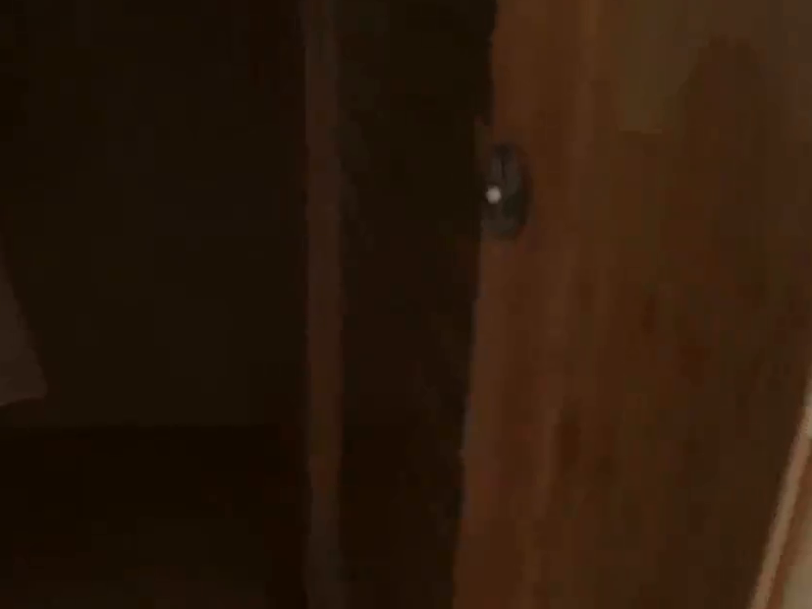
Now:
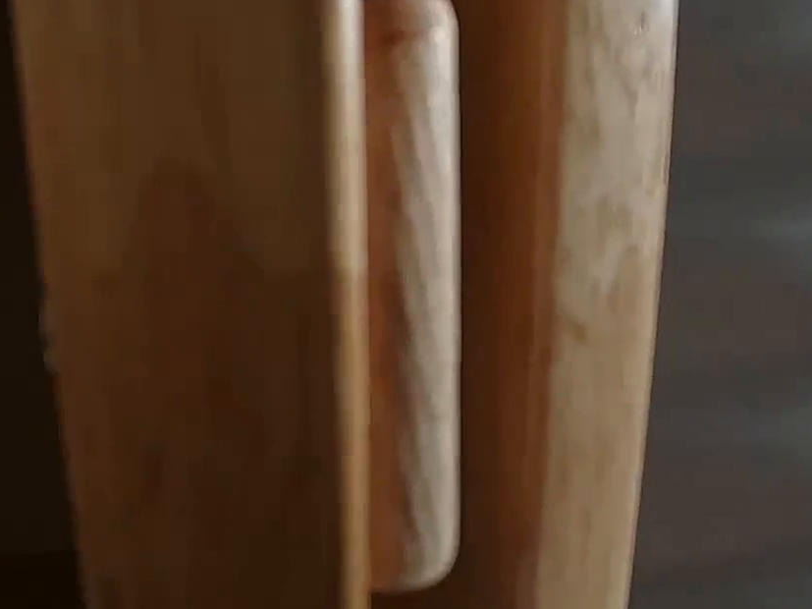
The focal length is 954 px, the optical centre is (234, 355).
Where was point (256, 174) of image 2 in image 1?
moved
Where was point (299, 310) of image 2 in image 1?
moved
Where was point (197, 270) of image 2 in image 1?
moved
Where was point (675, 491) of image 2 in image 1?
out of view
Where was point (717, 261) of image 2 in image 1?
out of view
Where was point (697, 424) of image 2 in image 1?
out of view
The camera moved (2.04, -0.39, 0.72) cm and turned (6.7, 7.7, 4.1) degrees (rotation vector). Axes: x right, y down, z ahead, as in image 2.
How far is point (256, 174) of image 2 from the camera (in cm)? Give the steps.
Same point in image 1: it moved, so can't triangulate
Depth ≈ 6.0 cm
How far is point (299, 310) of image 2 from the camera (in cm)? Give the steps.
Same point in image 1: it moved, so can't triangulate
Depth ≈ 6.2 cm
